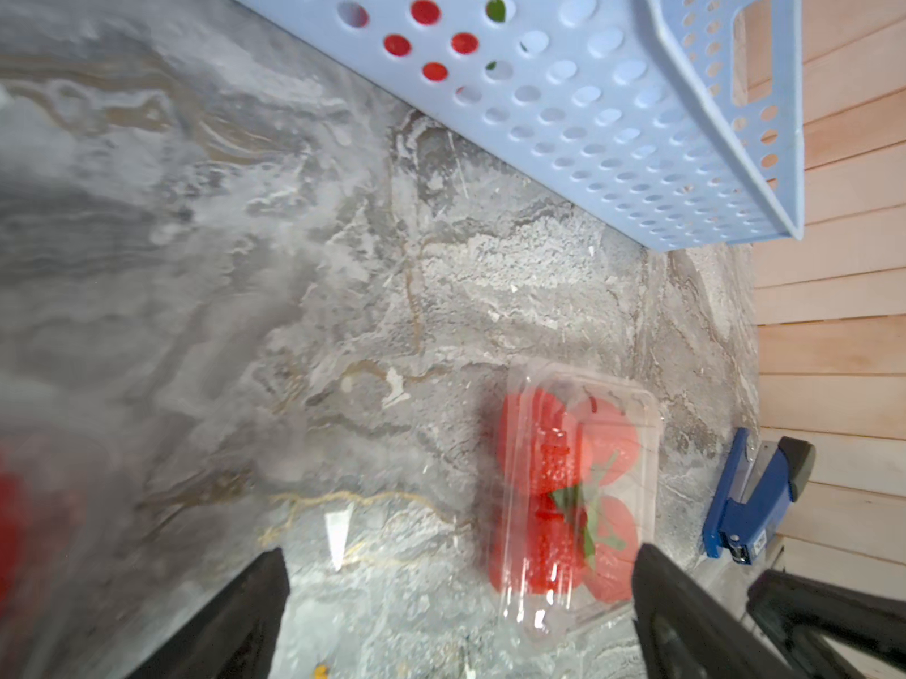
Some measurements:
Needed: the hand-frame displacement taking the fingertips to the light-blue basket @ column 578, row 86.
Head 4.0 cm to the right, 10.3 cm up and 8.5 cm forward.
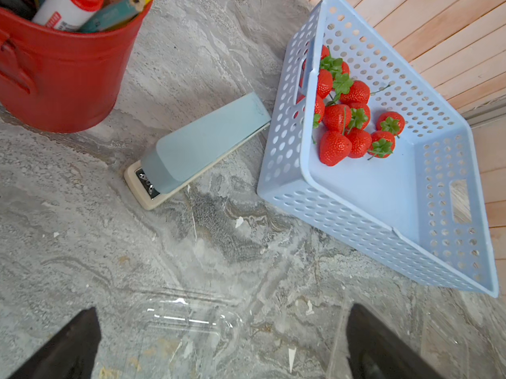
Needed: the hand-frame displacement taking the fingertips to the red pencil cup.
Head 8.9 cm to the left, 6.4 cm up and 8.8 cm forward.
